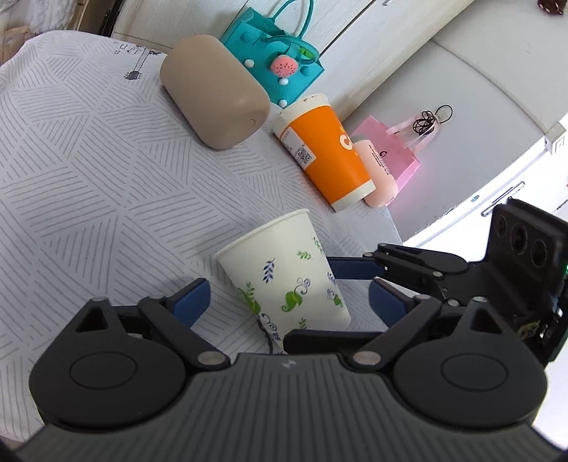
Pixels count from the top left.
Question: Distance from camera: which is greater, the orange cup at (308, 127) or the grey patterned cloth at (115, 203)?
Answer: the orange cup

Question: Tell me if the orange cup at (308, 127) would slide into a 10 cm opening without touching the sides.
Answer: yes

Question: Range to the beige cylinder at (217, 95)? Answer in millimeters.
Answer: about 203 mm

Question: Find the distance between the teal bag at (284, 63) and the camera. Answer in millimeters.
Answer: about 630 mm

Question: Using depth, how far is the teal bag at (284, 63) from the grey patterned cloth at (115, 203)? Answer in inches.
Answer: about 25.3 in

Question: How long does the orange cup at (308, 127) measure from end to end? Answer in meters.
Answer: about 0.137 m

